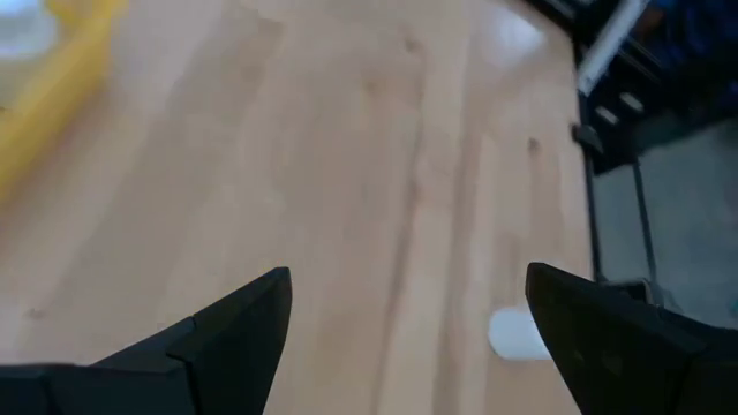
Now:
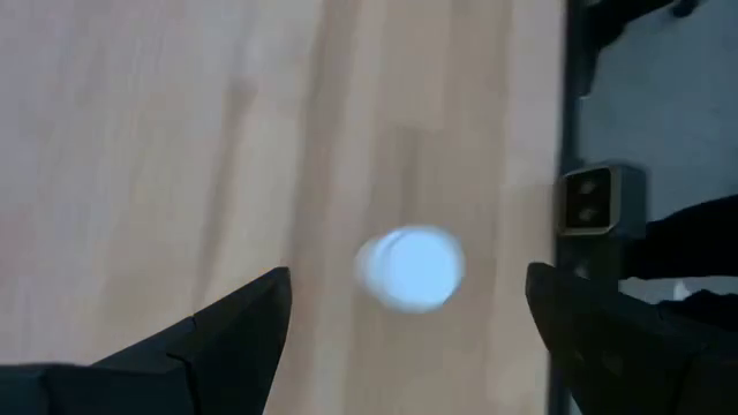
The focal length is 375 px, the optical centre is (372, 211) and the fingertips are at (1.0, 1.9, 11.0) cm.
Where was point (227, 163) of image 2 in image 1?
[406, 238]
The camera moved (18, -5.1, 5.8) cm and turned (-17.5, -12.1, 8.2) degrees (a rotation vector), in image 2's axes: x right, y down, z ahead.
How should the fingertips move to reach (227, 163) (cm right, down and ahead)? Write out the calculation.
Match in image 1: (406, 238)
Lens distortion: small
With the camera's turn undone = (406, 238) rotated by (17.5, 12.1, -8.2) degrees = (486, 109)
Shift in x = 486 - 227 = 259 px
Pixels from centre = 486 - 372 = 114 px
Depth = (focal length * move right - pixels from centre * move ahead) / shift = (375 * 18 - 114 * 5.8) / 259 = (6750 - 661.2) / 259 = 6088.8 / 259 = 23.5 cm
Right of the camera = (x - centre x) * depth / focal length = (227 - 372) * 23.5 / 375 = -9.1 cm
Down from the camera = (y - centre y) * depth / focal length = (163 - 211) * 23.5 / 375 = -3.0 cm
Offset = (right, down, depth) - fingertips = (-9.1, -3.0, 23.5) - (1.0, 1.9, 11.0) = (-10.1, -4.9, 12.5) cm
Would closing now pinch that exact spot? no
